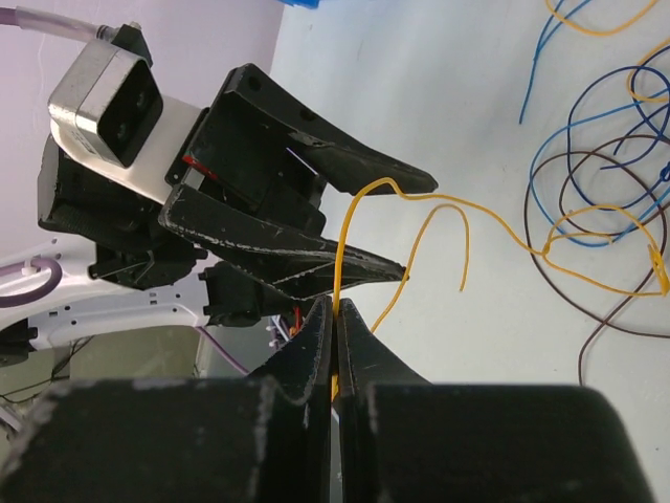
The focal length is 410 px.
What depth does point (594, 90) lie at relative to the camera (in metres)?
0.298

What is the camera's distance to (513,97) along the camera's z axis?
349 millimetres

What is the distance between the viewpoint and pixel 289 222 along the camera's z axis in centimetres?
25.6

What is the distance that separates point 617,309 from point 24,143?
0.787 meters

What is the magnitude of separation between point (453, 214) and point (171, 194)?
0.280 m

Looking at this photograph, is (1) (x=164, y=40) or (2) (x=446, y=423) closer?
(2) (x=446, y=423)

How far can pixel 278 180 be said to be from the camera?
24.7 centimetres

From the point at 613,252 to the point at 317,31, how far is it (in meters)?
0.498

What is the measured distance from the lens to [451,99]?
15.83 inches

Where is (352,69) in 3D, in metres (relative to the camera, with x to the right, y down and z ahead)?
(0.016, -0.239, 0.528)

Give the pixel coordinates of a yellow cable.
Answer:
(345, 231)

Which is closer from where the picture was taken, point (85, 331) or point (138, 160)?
point (138, 160)

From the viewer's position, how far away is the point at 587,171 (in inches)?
11.88

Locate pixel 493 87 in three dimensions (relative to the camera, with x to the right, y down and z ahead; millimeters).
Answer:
(138, -149, 364)

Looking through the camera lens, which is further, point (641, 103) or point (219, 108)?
point (641, 103)

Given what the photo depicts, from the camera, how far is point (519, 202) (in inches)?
13.63

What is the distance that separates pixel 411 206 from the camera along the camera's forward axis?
0.448 metres

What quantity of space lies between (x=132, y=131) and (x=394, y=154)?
0.319m
